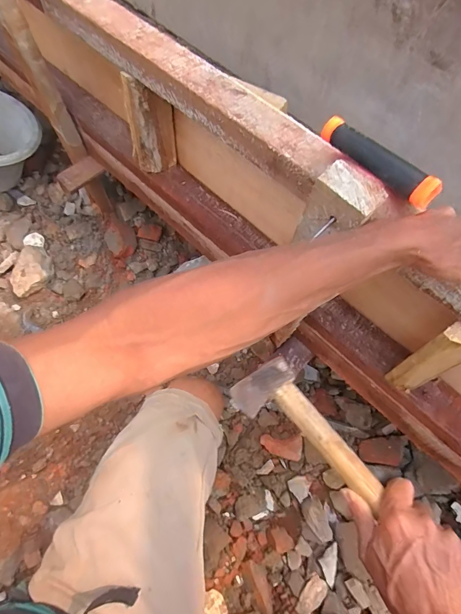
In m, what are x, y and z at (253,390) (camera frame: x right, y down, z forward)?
(0.026, 0.095, 0.417)

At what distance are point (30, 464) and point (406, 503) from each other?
2.178ft

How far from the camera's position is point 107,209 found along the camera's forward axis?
99.6 cm

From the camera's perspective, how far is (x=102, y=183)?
39.54 inches

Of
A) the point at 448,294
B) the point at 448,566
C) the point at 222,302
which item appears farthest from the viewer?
the point at 448,294

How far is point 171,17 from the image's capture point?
0.967 meters

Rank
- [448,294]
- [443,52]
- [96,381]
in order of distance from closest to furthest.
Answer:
[96,381]
[448,294]
[443,52]

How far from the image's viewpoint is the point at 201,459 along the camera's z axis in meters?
0.540

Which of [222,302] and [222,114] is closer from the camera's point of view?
[222,302]

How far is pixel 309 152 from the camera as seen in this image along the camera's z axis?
423mm

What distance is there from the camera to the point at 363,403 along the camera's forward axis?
2.687ft

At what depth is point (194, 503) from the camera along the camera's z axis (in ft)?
1.644

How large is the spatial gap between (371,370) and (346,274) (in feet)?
1.001

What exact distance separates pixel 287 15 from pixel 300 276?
0.644 metres

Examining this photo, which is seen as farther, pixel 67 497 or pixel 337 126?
pixel 67 497

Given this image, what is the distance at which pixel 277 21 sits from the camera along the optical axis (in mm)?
709

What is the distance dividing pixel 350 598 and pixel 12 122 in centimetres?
131.7

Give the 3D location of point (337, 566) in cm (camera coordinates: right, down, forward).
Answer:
(20.0, 48.4, 68.4)

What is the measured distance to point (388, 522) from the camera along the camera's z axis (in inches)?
13.29

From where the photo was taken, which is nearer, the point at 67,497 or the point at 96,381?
the point at 96,381

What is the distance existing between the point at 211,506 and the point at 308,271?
0.594 meters

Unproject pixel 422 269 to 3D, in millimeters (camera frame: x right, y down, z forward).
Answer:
(163, -32, 321)

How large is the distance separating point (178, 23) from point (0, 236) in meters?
0.694
